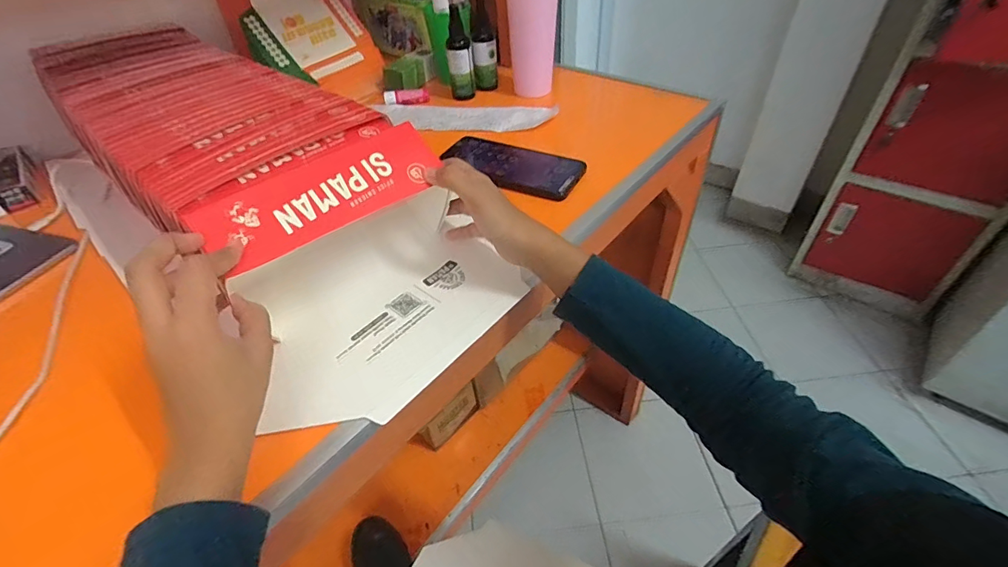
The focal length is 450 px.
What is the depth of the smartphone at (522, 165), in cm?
54.5
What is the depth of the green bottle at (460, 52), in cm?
67.3
